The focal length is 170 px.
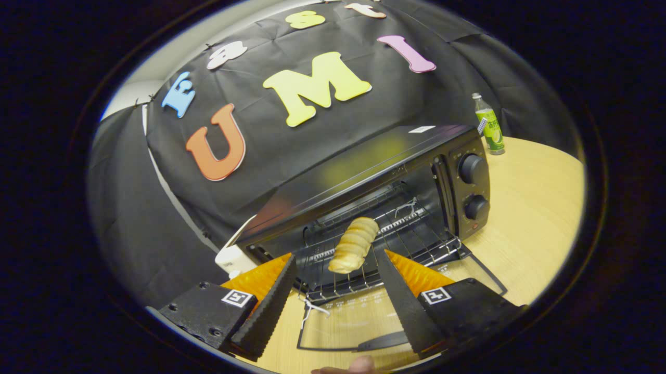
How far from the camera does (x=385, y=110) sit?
0.540 m

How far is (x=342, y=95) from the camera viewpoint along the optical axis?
52.4 centimetres

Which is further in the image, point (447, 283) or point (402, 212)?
point (402, 212)

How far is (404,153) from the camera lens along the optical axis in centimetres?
16.4

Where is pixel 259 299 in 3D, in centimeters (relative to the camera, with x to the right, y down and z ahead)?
(-4.5, 7.2, 6.6)

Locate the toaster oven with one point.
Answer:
(364, 171)

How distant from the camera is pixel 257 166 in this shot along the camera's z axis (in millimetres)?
563

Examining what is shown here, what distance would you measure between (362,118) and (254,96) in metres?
0.443

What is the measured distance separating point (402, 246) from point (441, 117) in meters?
0.659

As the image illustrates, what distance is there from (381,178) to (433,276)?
0.349 ft

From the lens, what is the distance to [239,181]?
22.37 inches

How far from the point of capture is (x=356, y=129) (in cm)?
55.6

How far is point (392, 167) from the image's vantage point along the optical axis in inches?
5.87

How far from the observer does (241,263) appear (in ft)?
0.727

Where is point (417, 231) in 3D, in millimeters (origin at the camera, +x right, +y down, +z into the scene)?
(132, 80, 248)

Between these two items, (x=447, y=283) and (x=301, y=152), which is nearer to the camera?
(x=447, y=283)

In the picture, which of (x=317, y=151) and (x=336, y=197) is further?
(x=317, y=151)

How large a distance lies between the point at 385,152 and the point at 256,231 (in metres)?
0.194
